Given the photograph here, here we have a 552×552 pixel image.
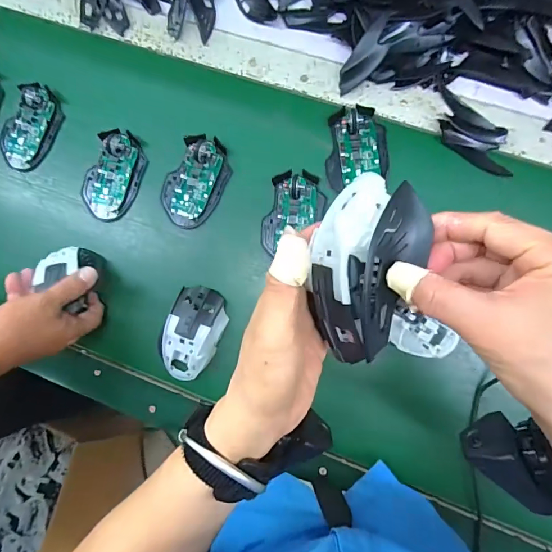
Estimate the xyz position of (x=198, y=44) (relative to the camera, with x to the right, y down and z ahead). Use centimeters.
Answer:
(-10.1, -30.4, 54.5)

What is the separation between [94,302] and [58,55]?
13.65 inches

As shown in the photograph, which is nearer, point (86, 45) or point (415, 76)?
point (415, 76)

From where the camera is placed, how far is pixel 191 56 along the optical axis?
548 mm

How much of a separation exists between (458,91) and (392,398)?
15.19 inches

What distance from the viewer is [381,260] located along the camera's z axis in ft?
0.746

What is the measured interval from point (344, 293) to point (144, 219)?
381 millimetres

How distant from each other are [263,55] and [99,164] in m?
0.256

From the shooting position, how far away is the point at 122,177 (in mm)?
541

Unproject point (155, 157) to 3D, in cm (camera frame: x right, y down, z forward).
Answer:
(-15.7, -15.5, 54.2)

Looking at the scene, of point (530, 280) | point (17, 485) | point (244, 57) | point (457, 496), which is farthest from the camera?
point (17, 485)

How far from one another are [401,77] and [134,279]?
0.419 m

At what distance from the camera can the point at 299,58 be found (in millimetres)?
527

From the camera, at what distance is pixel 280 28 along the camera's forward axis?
53.2cm

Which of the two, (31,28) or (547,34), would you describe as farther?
(31,28)

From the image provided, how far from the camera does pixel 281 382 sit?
0.730 ft

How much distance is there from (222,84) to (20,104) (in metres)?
0.273

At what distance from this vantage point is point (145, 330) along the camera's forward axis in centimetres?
54.4

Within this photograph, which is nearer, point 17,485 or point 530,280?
point 530,280

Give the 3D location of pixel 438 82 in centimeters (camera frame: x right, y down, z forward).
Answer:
(19.5, -23.2, 50.0)

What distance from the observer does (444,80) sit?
498 mm

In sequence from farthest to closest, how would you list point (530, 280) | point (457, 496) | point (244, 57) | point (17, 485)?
point (17, 485)
point (244, 57)
point (457, 496)
point (530, 280)

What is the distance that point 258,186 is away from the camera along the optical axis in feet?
1.687
